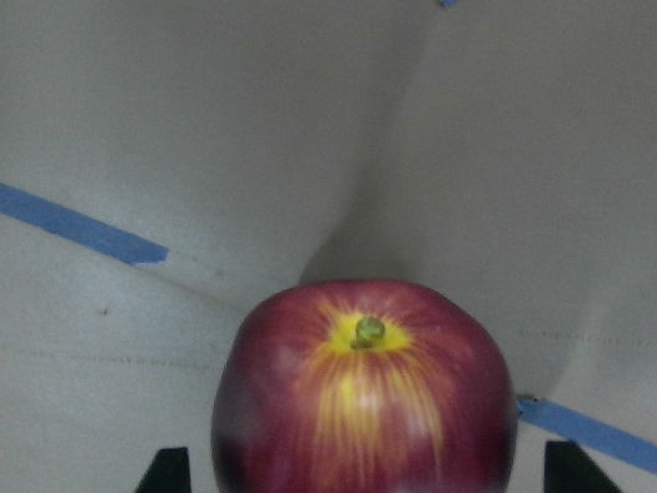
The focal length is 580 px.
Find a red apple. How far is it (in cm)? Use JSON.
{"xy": [366, 413], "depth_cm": 11.5}
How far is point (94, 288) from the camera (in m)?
0.188
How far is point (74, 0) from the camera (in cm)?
16.4
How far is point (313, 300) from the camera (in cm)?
13.8
